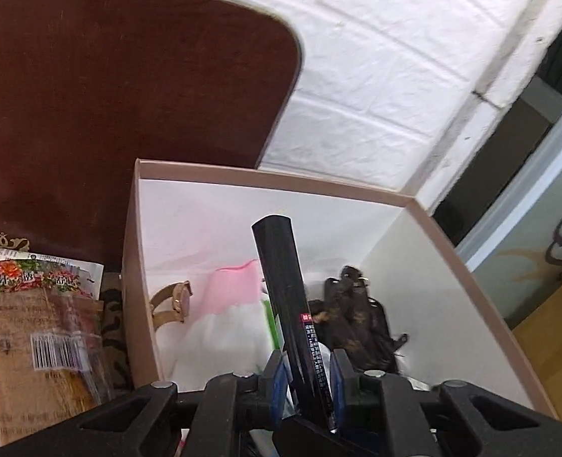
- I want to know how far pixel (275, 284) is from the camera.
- approx. 0.134 metres
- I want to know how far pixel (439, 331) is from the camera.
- approx. 0.309 metres
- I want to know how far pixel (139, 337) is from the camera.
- approx. 0.176 metres
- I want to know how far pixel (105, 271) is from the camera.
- approx. 0.291 metres
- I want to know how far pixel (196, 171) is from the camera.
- approx. 0.242 metres
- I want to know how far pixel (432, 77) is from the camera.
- approx. 0.311 metres
